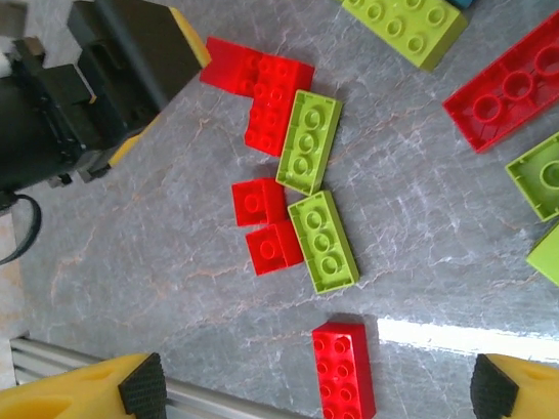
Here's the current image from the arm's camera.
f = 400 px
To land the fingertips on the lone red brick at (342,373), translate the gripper two centimetres right, thirteen centimetres down and twelve centimetres forward.
